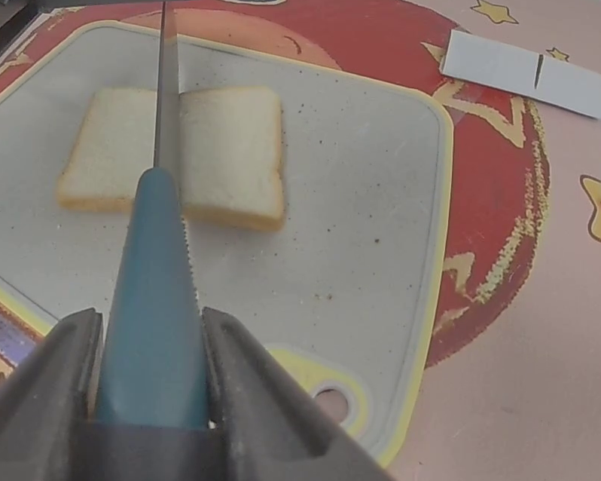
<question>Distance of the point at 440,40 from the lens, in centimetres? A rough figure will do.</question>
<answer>27 cm</answer>
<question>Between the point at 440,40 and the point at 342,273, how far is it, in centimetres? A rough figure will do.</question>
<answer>20 cm</answer>
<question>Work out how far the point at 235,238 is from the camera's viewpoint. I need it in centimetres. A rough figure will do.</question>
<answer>17 cm</answer>
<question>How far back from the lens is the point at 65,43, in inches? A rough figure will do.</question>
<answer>9 in</answer>
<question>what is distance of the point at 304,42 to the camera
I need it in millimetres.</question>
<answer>250 mm</answer>
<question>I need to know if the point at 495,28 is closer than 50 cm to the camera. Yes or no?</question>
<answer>yes</answer>
